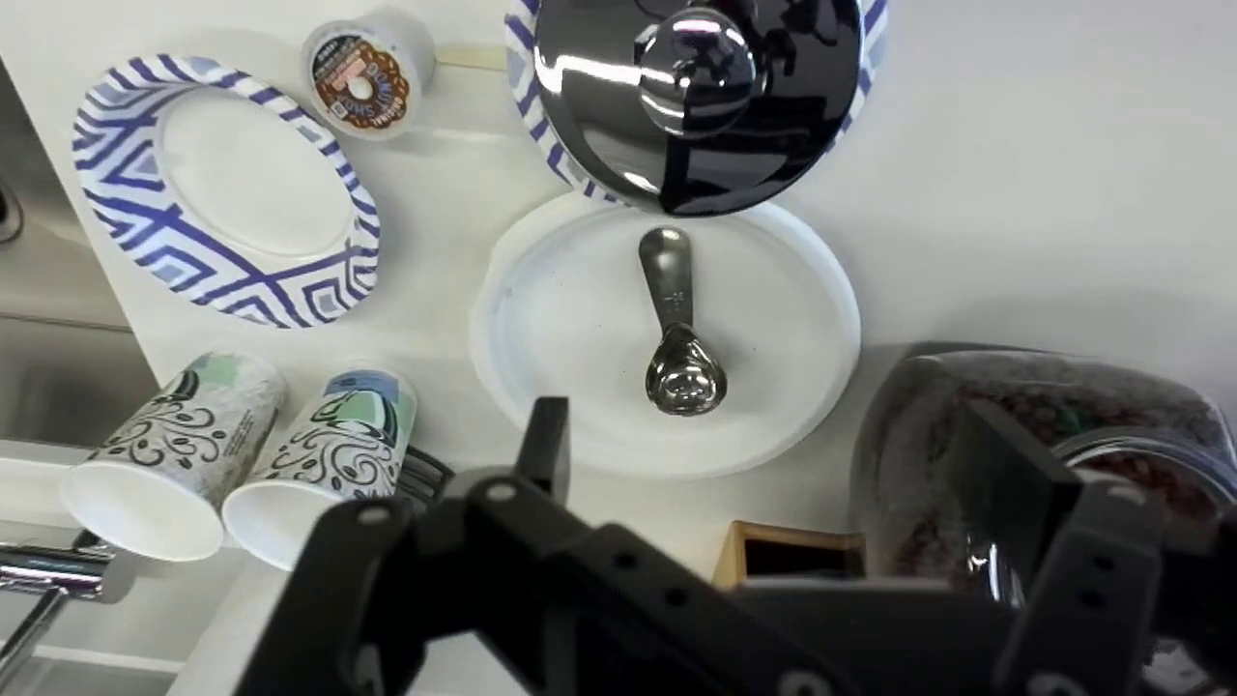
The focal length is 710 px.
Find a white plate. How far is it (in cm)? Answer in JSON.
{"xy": [564, 320], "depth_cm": 42.4}
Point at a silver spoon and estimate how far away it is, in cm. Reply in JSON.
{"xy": [684, 378], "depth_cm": 41.1}
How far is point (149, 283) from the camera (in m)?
0.434
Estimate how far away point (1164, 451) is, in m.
0.331
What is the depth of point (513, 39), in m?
0.282
